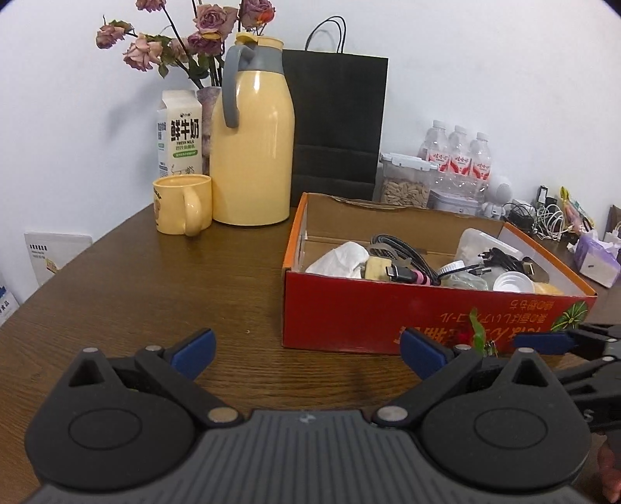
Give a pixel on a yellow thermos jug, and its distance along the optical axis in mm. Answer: (252, 154), 404 mm
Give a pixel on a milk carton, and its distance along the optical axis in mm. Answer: (180, 135), 457 mm
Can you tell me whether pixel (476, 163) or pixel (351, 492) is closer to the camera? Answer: Pixel (351, 492)
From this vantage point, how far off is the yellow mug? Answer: 381 mm
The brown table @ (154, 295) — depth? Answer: 266 mm
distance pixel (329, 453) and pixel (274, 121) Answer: 433 mm
